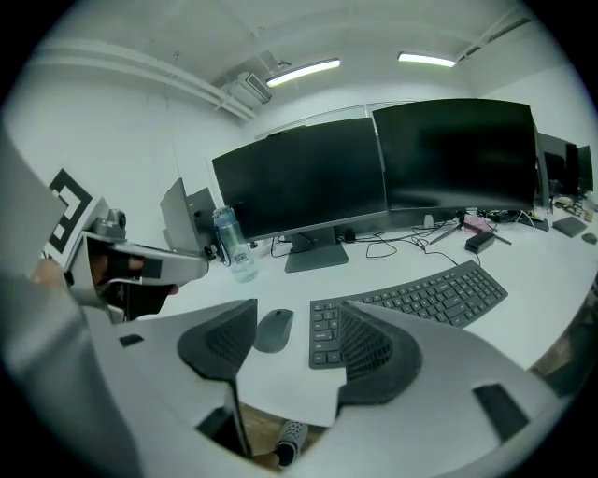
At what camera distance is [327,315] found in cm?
23.9

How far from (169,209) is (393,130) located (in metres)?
1.04

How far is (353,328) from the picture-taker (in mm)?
70

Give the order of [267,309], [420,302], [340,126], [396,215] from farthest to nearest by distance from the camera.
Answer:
[396,215]
[340,126]
[267,309]
[420,302]

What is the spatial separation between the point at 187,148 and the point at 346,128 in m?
2.17

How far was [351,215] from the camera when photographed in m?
0.44

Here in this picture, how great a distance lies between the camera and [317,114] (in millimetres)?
2243

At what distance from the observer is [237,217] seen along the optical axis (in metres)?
0.47

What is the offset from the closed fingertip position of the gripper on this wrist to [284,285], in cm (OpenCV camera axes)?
(-3.6, 9.6, 28.9)

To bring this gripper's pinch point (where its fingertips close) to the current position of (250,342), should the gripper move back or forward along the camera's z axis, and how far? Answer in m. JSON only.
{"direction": "back", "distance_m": 0.027}

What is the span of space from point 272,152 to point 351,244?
0.43 meters

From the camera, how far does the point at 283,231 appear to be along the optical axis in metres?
0.47

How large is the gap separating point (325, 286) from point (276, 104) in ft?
11.47

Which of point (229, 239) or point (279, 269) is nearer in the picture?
point (229, 239)

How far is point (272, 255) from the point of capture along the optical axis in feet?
1.91

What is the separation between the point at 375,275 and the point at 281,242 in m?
0.48

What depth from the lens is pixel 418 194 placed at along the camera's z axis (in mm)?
390

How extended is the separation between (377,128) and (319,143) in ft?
0.69

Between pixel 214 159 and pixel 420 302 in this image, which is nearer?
pixel 420 302

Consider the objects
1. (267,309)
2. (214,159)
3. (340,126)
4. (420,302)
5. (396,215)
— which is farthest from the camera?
(396,215)

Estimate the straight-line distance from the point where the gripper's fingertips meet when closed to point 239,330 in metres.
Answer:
0.05

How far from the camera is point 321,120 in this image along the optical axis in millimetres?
2283

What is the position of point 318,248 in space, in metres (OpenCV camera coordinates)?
(0.073, 0.057, 0.545)

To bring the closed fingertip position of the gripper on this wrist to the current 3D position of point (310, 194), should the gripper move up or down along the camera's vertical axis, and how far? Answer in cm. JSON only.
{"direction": "up", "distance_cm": 17.5}

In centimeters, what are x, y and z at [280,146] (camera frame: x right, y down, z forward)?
(-5.6, -26.4, 38.1)

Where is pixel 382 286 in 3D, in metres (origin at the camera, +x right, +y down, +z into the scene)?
(0.196, 0.123, 0.295)
